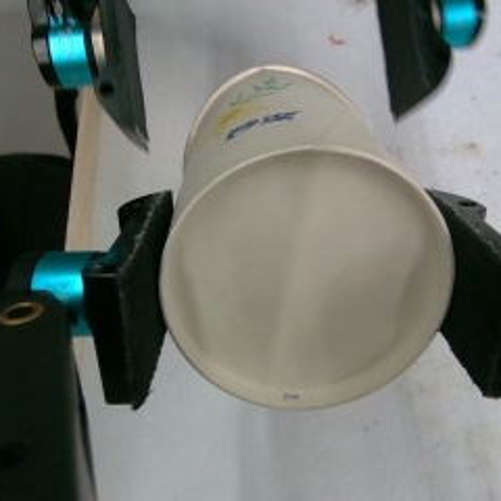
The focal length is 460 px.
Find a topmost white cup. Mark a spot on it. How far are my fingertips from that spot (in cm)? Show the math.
Where the fingertips would meet: at (296, 276), depth ≈ 11.2 cm
Topmost white cup: at (307, 264), depth ≈ 8.5 cm
Forward = object depth - fingertip depth = 8.5 - 11.2 = -2.7 cm
Right of the fingertips ≈ 0.0 cm
Down from the fingertips ≈ -0.4 cm
Straight-line distance = √(forward² + right² + down²) = √((-2.7)² + 0.0² + (-0.4)²) = 2.7 cm
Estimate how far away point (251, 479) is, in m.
0.178
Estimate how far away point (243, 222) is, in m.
0.082
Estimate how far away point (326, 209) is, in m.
0.081
